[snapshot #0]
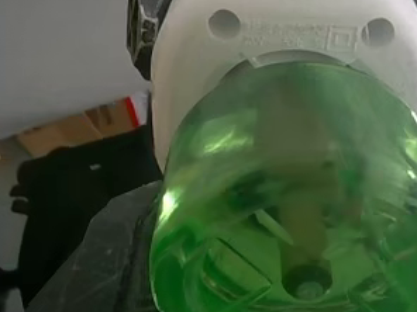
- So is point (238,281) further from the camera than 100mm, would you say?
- No
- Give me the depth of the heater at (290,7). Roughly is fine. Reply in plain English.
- Seen from the camera, the heater at (290,7) lies at a depth of 94mm.
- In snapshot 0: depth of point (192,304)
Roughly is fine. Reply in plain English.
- From the lens, point (192,304) is about 75mm away.
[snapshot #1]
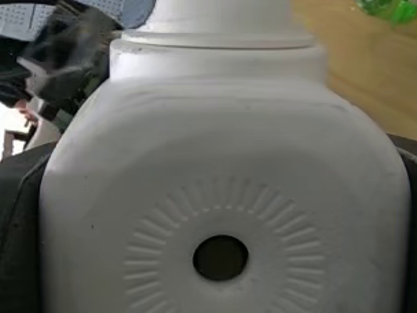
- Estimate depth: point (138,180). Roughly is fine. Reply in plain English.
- The estimated depth of point (138,180) from the camera is 75mm.
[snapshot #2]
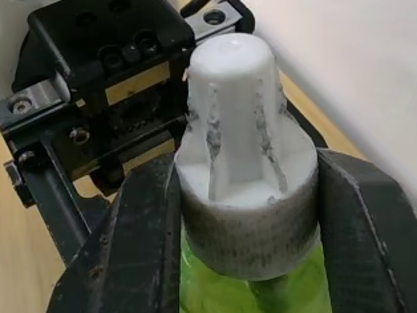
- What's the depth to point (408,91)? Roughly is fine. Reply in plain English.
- From the viewpoint of this photo, point (408,91) is 321mm away.
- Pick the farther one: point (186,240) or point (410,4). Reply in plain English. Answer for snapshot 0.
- For point (186,240) versus point (410,4), the deeper object is point (410,4).
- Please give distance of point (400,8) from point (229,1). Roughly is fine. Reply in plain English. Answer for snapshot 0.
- The distance from point (400,8) to point (229,1) is 30mm.
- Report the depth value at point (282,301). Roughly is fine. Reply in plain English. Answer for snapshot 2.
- Measured from the camera, point (282,301) is 100mm away.
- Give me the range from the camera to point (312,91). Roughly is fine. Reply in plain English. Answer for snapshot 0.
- As far as I can tell, point (312,91) is 78mm from the camera.
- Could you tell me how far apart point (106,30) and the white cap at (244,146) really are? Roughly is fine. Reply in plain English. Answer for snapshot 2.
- A straight line from point (106,30) to the white cap at (244,146) would be 66mm long.
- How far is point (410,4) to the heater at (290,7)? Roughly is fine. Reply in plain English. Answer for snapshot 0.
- The estimated distance from the heater at (290,7) to point (410,4) is 22mm.
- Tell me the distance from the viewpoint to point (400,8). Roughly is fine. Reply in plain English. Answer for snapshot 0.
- The depth of point (400,8) is 95mm.
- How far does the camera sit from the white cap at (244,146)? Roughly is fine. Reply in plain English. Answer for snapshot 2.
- The white cap at (244,146) has a depth from the camera of 84mm.
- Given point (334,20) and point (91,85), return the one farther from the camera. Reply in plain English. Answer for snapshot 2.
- Checking point (334,20) against point (91,85), the farther from the camera turns out to be point (334,20).
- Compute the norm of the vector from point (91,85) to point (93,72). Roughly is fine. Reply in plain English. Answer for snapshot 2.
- Between point (91,85) and point (93,72), the distance is 3mm.
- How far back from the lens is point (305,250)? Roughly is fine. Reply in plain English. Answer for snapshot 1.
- The depth of point (305,250) is 81mm.
